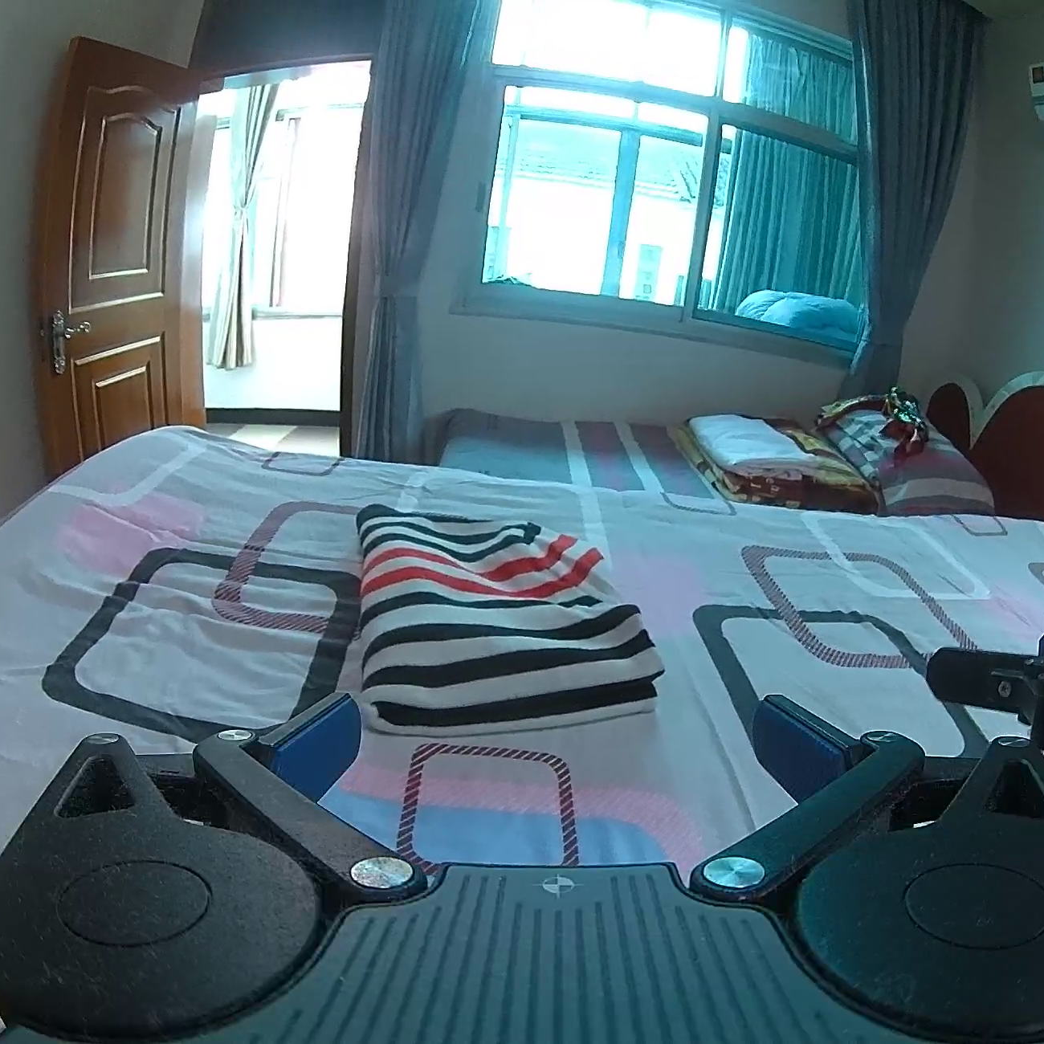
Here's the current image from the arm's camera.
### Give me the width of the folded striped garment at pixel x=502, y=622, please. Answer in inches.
~8.7 inches

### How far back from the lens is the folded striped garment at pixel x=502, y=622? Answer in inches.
~17.9 inches

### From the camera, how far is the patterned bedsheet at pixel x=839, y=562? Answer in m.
~0.740 metres

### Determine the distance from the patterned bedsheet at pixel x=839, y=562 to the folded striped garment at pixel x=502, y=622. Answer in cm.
~50.5 centimetres

